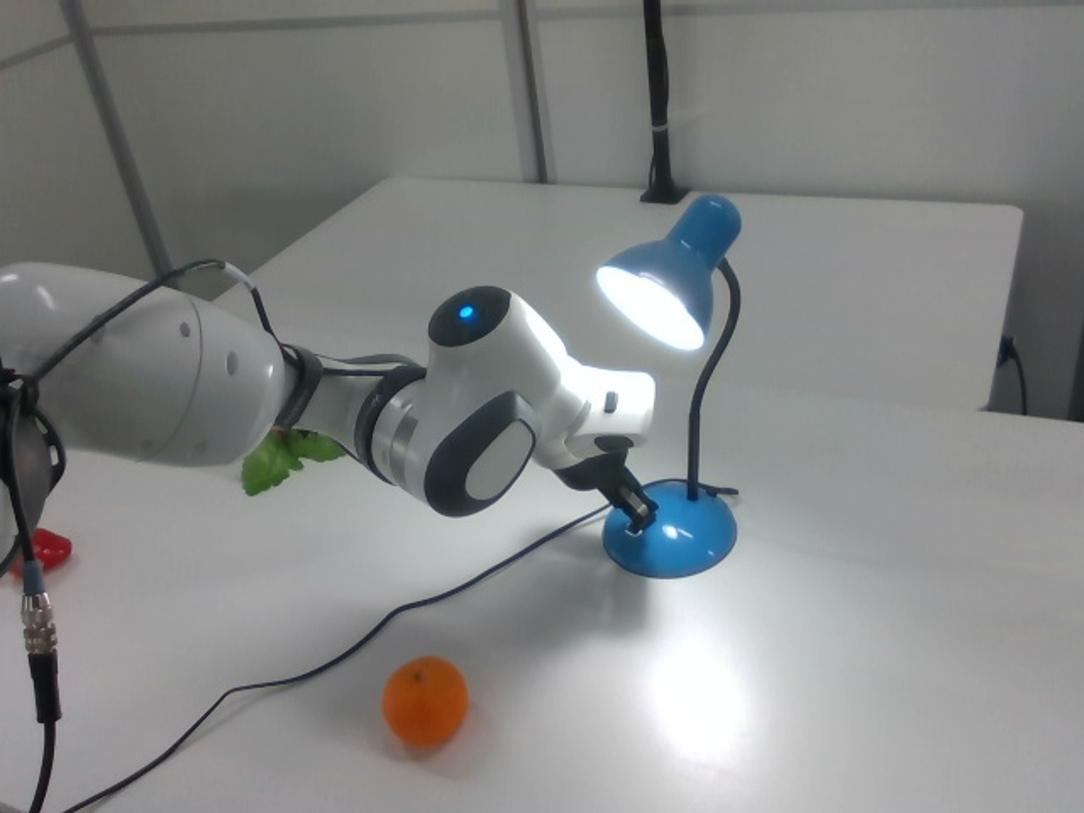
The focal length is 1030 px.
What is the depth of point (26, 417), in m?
0.531
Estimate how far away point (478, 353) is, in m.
0.775
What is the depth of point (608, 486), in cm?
94.1
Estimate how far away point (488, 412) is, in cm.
78.8
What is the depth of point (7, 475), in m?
0.505
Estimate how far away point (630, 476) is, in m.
0.979
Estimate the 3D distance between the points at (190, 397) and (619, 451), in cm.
42.4
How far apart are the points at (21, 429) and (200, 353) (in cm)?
11.7
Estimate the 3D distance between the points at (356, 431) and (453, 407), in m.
0.105
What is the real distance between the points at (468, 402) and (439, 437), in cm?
3.5
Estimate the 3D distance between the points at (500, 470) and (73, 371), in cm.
33.5
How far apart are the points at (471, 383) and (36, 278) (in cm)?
31.7
